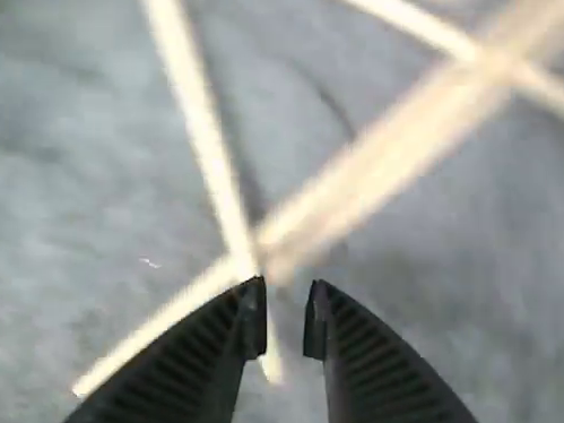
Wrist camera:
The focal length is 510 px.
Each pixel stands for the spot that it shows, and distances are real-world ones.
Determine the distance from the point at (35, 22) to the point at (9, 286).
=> about 73 millimeters
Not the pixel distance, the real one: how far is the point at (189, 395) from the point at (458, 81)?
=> about 105 millimeters
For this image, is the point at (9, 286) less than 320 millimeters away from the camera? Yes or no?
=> yes
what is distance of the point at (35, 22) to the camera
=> about 138 millimeters
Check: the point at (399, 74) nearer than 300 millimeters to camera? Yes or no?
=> yes
